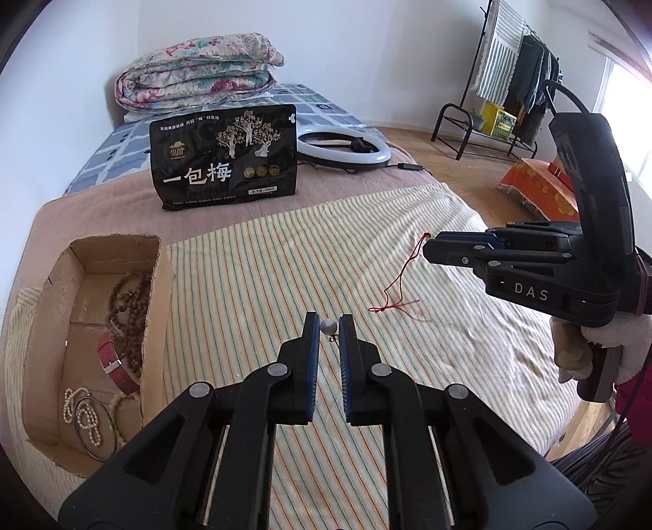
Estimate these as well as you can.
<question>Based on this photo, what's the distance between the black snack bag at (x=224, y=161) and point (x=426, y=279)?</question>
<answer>13.7 in</answer>
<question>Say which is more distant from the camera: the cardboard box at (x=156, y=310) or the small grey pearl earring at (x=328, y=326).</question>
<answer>the cardboard box</answer>
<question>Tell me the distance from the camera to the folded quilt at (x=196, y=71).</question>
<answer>28.3 in</answer>
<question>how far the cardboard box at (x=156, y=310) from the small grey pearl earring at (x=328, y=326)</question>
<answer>7.2 in</answer>
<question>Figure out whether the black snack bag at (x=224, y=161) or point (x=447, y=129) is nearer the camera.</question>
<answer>the black snack bag at (x=224, y=161)</answer>
